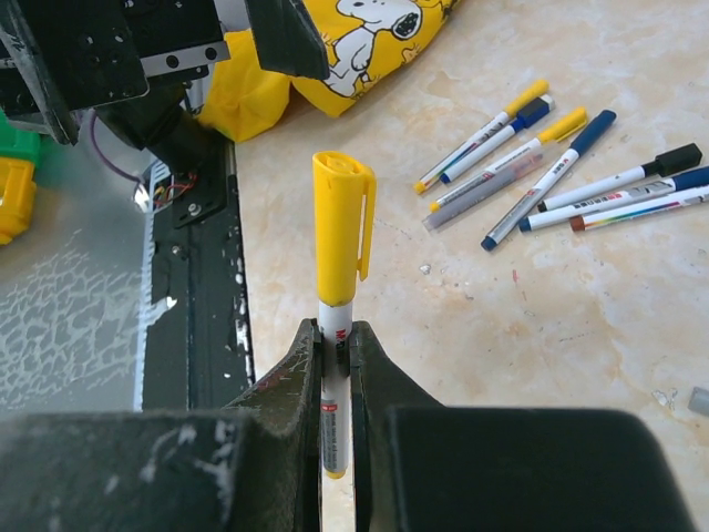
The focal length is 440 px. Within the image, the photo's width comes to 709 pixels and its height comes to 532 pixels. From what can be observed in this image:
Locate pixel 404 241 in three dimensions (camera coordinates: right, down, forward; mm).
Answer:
(42, -24, 363)

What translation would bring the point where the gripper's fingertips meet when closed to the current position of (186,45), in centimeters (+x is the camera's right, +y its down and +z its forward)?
(-8.3, -13.6, 7.4)

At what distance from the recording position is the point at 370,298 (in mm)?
352

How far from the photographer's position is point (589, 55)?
0.368 meters

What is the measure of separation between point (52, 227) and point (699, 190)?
74.0 cm

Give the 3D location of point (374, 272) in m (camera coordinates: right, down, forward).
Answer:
(0.017, 0.002, 0.362)

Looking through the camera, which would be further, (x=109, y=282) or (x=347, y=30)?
(x=109, y=282)

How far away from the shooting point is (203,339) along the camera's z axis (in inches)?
15.90

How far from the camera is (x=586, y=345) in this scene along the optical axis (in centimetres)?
27.1

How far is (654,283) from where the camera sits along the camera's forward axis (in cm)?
27.0

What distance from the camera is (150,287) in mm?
464

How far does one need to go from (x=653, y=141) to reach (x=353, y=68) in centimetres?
26.6

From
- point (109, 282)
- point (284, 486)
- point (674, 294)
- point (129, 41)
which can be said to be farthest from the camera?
point (109, 282)

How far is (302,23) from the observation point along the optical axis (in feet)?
0.554

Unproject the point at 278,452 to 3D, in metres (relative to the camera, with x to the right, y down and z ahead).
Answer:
(-0.007, 0.017, 0.040)

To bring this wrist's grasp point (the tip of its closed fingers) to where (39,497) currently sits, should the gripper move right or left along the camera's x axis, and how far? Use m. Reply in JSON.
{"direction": "left", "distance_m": 0.018}

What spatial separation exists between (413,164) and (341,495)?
328mm

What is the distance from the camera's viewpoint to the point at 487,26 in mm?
438

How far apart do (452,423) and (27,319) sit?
2.146 feet

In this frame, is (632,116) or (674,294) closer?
(674,294)

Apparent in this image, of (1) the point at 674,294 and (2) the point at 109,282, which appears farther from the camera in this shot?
(2) the point at 109,282

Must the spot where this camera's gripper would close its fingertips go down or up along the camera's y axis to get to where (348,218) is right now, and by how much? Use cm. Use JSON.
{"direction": "up", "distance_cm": 3.2}

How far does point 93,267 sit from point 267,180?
0.819ft

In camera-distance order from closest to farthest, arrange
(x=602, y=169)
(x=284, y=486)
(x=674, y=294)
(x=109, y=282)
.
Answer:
(x=284, y=486) → (x=674, y=294) → (x=602, y=169) → (x=109, y=282)

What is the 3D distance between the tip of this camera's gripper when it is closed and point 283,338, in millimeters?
232

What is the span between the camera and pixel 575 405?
0.259 m

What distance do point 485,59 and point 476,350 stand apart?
11.39 inches
